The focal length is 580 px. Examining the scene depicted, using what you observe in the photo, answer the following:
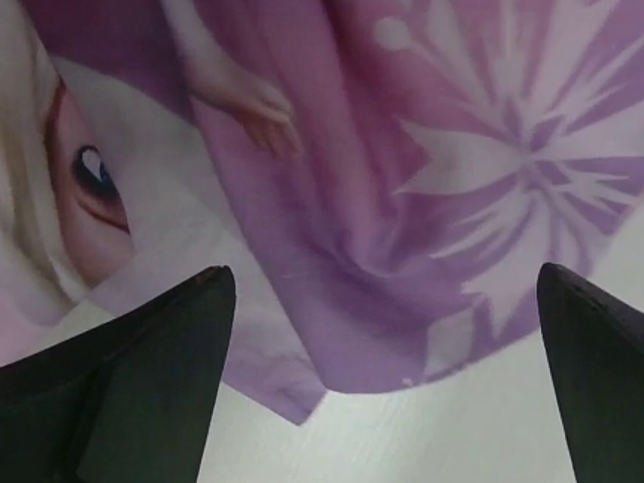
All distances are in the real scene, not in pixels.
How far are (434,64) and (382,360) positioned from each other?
0.096 meters

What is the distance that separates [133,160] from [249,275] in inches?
2.03

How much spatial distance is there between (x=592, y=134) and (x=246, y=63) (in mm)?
126

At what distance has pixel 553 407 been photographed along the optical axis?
0.784 ft

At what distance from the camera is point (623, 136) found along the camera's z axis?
0.203 m

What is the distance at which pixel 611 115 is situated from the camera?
0.200 m

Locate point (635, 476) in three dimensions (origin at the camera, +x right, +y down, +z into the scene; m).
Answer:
(0.049, 0.036, 0.088)

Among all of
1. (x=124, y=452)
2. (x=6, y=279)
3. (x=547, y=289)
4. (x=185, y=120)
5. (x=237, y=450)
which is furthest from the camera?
(x=237, y=450)

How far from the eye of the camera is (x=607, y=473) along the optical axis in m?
0.099

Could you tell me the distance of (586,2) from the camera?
0.187 metres

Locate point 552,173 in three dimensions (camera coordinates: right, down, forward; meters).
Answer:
(0.083, -0.025, 0.203)

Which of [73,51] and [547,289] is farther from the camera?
[73,51]

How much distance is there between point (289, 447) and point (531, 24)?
0.572 ft

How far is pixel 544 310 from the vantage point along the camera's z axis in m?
0.137

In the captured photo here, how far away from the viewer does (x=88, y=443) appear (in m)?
0.083

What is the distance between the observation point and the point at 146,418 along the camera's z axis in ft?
0.332

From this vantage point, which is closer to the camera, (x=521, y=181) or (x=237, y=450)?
(x=521, y=181)

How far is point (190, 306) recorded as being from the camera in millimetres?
121

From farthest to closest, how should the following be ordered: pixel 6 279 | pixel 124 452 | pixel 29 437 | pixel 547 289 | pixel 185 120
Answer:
1. pixel 185 120
2. pixel 6 279
3. pixel 547 289
4. pixel 124 452
5. pixel 29 437

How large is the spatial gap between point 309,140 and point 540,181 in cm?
8.5

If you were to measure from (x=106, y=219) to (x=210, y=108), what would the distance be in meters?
0.041

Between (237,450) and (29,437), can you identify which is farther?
(237,450)

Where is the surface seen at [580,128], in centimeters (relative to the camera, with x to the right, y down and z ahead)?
(9.3, -4.1, 20.0)
